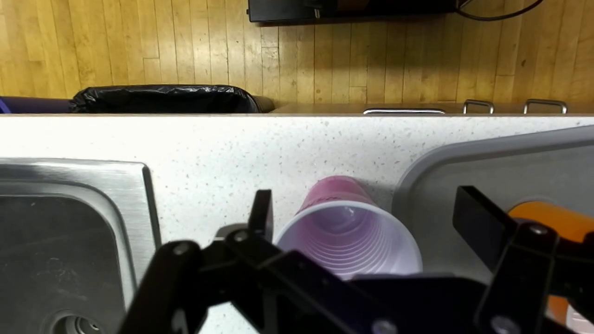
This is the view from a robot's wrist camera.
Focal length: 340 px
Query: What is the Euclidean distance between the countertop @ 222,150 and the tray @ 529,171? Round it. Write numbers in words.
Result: twenty-eight centimetres
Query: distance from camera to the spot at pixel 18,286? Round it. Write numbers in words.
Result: fifty-one centimetres
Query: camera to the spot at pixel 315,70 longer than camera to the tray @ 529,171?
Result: yes
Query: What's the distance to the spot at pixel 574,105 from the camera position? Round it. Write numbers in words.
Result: one hundred ten centimetres
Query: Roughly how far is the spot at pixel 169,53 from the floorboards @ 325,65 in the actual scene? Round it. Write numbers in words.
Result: fifty-three centimetres
